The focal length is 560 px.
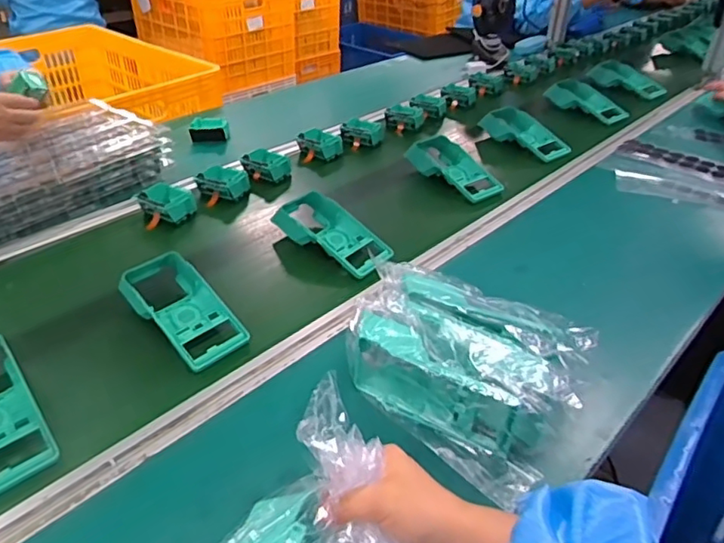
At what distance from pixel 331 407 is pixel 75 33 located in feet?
5.736

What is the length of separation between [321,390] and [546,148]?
3.044 feet

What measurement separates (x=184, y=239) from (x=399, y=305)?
0.496m

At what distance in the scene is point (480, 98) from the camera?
1489 millimetres

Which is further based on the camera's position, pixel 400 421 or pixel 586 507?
pixel 400 421

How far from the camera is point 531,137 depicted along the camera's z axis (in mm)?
1198

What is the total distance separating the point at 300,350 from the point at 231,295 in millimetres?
353

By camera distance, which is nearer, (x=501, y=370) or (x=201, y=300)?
(x=501, y=370)

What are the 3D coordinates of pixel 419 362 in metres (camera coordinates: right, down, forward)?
(0.055, 0.087, 0.559)

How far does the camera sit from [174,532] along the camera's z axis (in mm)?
517

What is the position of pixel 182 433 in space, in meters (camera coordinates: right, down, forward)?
(-0.182, 0.162, 0.570)

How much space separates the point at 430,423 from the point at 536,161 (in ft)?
2.389

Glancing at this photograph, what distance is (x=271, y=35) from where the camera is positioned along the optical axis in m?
2.429

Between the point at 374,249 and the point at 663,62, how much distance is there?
1712 mm

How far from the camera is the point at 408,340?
572 mm

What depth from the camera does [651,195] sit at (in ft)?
3.491

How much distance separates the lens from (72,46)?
5.576ft

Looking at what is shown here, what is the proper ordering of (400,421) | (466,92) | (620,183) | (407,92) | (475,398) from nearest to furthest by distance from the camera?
1. (475,398)
2. (400,421)
3. (620,183)
4. (466,92)
5. (407,92)

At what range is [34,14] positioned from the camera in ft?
7.177

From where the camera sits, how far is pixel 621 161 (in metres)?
1.153

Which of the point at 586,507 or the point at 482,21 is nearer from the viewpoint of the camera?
the point at 586,507

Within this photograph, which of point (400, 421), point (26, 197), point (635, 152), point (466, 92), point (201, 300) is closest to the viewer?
point (400, 421)

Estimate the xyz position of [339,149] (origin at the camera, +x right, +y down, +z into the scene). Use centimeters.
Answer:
(-4.7, -24.5, 111.2)
